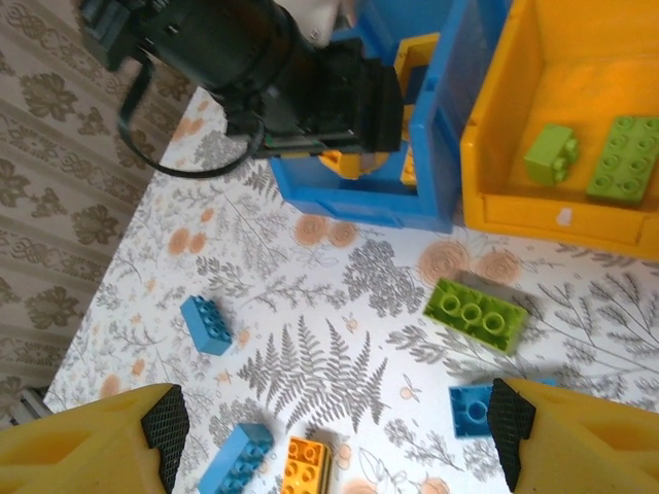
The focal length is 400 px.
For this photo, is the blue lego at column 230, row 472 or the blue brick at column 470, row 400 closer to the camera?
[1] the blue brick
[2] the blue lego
[1]
